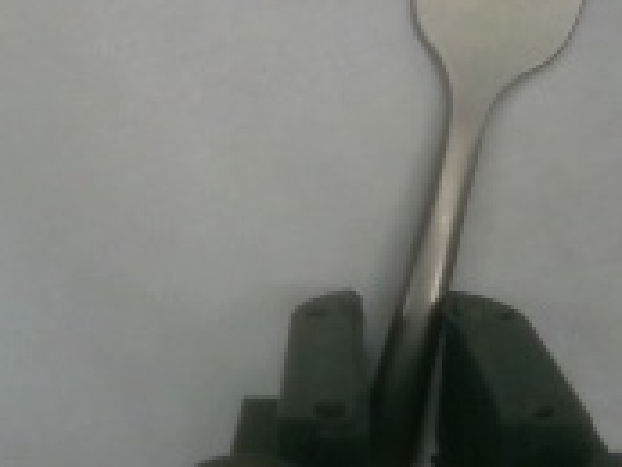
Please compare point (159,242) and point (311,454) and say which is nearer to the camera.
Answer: point (311,454)
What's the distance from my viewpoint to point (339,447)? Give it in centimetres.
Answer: 6.7 cm
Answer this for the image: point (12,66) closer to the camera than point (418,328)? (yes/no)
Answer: no
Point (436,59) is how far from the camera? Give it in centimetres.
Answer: 11.1 cm
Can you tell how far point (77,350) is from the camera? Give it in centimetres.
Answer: 11.4 cm
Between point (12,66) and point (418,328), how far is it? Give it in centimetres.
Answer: 6.9 cm
